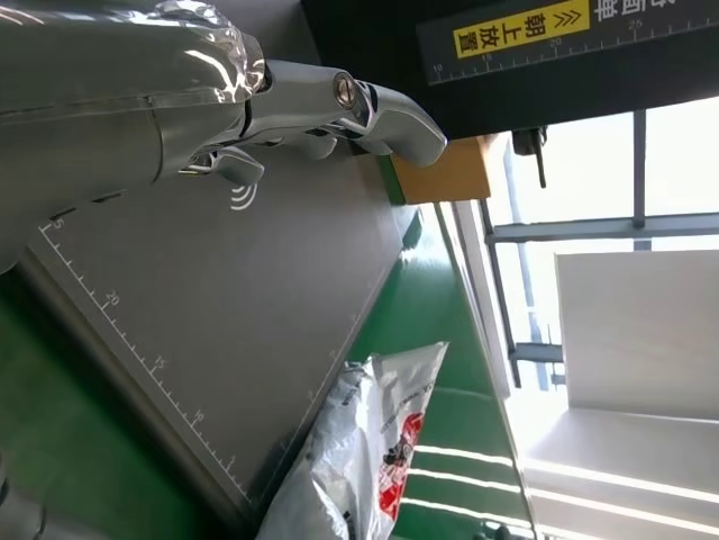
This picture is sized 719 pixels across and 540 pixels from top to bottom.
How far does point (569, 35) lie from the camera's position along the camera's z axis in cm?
34.5

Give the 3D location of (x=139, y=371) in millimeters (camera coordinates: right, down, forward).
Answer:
(-117, 54, 248)

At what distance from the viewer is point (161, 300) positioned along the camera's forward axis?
0.263 meters

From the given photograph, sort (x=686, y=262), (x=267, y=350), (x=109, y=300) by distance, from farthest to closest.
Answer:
(x=686, y=262)
(x=267, y=350)
(x=109, y=300)

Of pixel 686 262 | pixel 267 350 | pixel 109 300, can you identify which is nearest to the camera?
pixel 109 300

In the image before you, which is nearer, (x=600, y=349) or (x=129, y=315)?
(x=129, y=315)

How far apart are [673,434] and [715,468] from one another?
0.244 metres

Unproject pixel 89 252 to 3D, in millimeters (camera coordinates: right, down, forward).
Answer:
(-132, -9, 225)

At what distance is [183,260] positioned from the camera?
280mm

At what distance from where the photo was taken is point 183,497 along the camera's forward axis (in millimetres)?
295

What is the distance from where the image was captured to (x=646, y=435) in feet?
9.631

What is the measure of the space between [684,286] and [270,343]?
279.0 cm

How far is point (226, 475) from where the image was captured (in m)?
0.302

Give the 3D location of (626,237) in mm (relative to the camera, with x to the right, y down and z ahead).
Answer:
(1451, -175, 2768)

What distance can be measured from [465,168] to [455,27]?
0.778ft

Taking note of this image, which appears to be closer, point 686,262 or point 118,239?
point 118,239

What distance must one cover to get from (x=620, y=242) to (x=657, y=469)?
1268 mm

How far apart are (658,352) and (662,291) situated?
1.269ft

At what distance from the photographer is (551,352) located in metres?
3.481

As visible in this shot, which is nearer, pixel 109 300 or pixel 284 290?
pixel 109 300

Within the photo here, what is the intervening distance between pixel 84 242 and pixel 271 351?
163 mm

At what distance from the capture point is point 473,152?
1.878ft

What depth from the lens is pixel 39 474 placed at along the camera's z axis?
22.0cm
